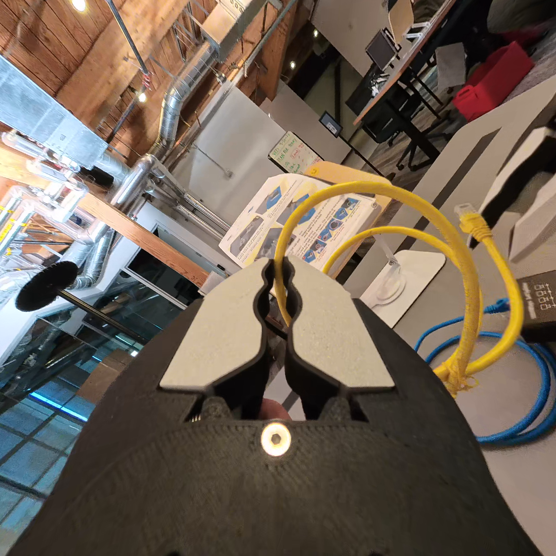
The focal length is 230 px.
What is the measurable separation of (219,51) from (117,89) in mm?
1297

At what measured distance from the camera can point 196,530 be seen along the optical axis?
0.125 feet

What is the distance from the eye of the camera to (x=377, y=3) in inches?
194.32

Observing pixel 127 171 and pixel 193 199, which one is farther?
pixel 193 199

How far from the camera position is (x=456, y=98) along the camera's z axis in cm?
214.0

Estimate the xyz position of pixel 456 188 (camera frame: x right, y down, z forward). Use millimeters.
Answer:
(444, -223, 581)

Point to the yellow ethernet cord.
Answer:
(355, 188)

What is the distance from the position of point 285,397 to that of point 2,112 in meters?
2.249

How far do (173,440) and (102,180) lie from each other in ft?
13.664

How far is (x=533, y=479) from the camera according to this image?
0.214 m

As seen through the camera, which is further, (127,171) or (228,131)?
(228,131)

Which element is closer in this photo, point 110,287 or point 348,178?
point 348,178

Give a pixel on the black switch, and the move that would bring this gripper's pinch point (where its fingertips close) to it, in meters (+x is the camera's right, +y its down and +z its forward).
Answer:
(538, 303), offset (0.290, 0.039, 0.117)

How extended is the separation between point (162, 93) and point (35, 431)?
641.1 cm

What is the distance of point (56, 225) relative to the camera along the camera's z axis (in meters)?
2.607

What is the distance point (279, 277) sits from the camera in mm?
132

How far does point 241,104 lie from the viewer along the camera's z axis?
4.429 meters

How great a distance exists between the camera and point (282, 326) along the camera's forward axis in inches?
120.42

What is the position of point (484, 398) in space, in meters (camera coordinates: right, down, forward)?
(0.247, 0.144, 0.279)
